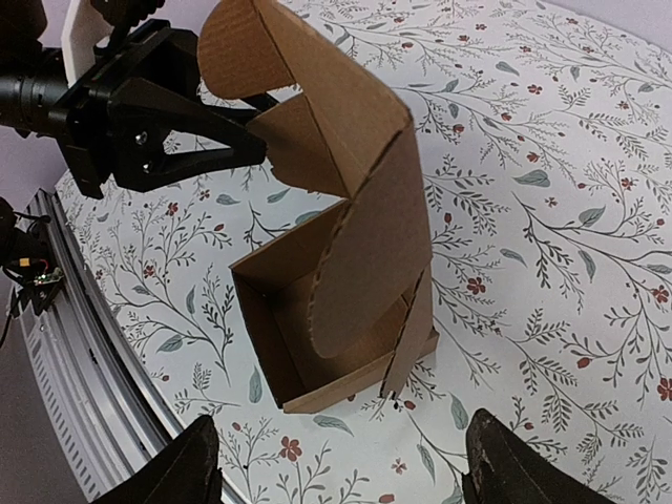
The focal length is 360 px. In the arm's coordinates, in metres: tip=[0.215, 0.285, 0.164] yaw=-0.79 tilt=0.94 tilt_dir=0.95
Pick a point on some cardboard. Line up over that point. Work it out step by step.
Cardboard: pixel (334, 294)
Going straight down, the gripper lands at: (392, 427)
Error right in the image ~ 0.008 m, ignoring height (the point only appears left of the landing spot because of the viewpoint)
Error up in the image ~ 0.028 m
Image right, in the arm's axes = (cos(yaw), sin(yaw)) = (cos(-0.79), sin(-0.79)) = (0.704, -0.710)
Image up, in the arm's axes = (-sin(yaw), cos(yaw)) = (0.710, 0.704)
Move = error right * image right + error up * image up = 0.008 * (0.704, -0.710) + 0.028 * (0.710, 0.704) = (0.026, 0.014) m
Target = tip + move = (0.215, 0.285) + (0.026, 0.014) = (0.241, 0.299) m
Distance to move = sqrt(0.026**2 + 0.014**2) = 0.030 m
Lined up already (within 0.02 m)? 0.030 >= 0.02, so no
